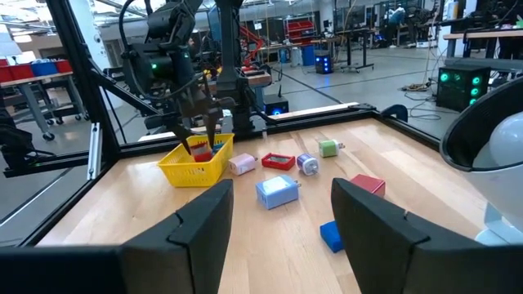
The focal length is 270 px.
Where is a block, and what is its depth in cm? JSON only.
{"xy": [329, 233], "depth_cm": 32.2}
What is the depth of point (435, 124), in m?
2.786
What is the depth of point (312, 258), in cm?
30.9
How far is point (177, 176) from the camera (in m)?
0.499
